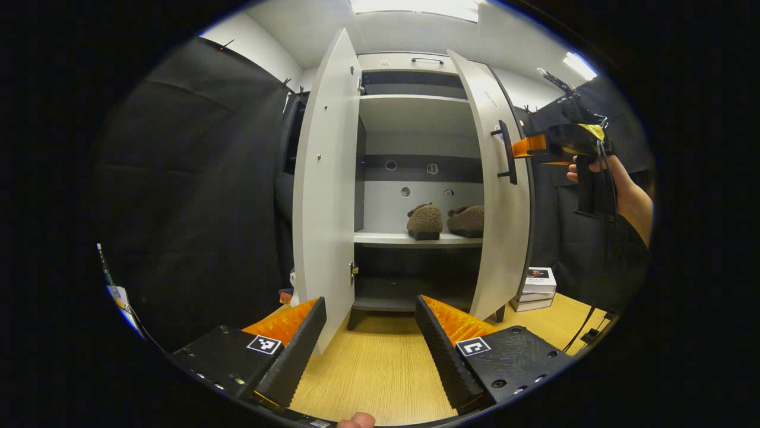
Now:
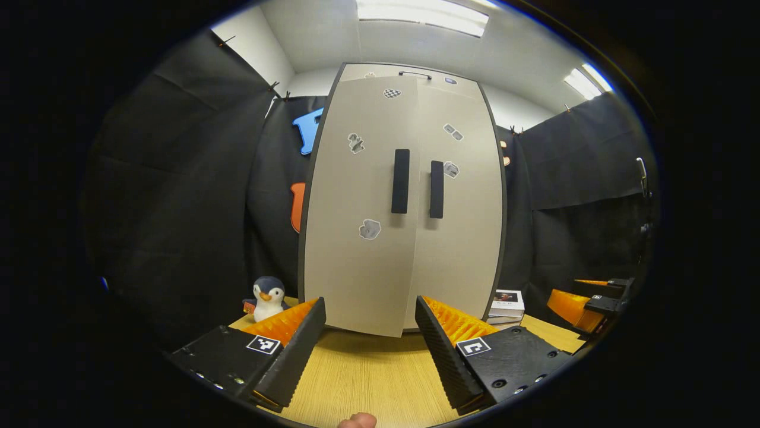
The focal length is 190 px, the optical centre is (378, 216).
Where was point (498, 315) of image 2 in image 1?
[531, 292]
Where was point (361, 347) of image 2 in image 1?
[400, 330]
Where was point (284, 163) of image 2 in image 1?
hidden
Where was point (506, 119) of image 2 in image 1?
[522, 99]
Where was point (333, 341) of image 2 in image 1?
[372, 325]
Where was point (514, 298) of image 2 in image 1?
[545, 275]
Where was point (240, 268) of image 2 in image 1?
[273, 262]
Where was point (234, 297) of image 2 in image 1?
[270, 289]
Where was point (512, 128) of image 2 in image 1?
[526, 107]
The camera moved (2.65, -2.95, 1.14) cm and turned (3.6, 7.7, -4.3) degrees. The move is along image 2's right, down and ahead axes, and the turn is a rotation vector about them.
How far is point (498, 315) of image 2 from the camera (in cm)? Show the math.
In image 1: (531, 292)
Lens distortion: too large to triangulate
Depth by eye ≈ 50.7 cm
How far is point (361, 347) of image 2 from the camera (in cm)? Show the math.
In image 1: (400, 330)
Lens distortion: too large to triangulate
Depth by eye ≈ 48.4 cm
